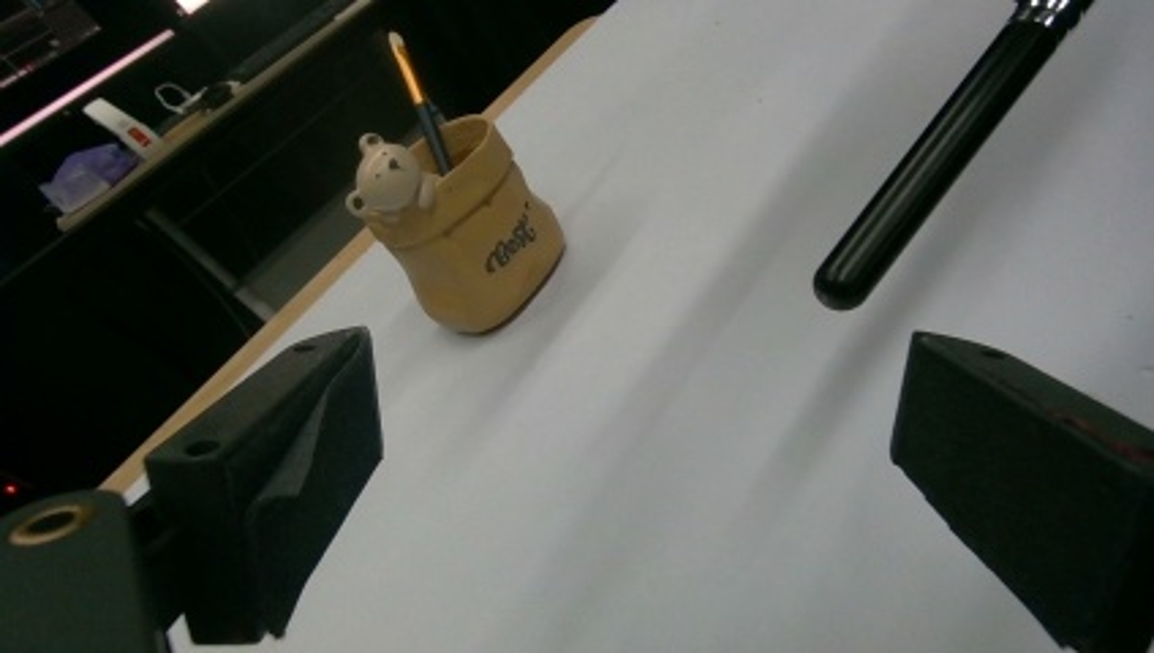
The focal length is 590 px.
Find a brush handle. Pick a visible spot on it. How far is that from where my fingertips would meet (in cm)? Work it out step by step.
Where the fingertips would meet: pixel (628, 366), depth ~ 11.4 cm
Brush handle: pixel (940, 151), depth ~ 12.4 cm
Ahead = object depth - fingertip depth = 12.4 - 11.4 = 1.0 cm
Right of the fingertips ~ 6.7 cm
Down from the fingertips ~ -4.5 cm
Straight-line distance = sqrt(ahead**2 + right**2 + down**2) = sqrt(1.0**2 + 6.7**2 + (-4.5)**2) = 8.1 cm
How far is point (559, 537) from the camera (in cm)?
19.9
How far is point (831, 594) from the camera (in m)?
0.15
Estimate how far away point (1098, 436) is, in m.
0.07
